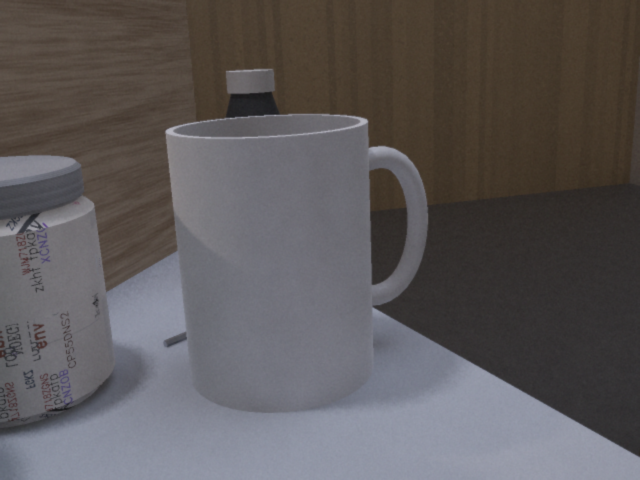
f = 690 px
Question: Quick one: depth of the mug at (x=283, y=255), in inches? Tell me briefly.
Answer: That's 10.4 in.

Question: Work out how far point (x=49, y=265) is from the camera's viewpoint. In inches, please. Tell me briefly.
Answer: Roughly 10.7 in.

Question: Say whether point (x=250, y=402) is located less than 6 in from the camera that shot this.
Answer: no

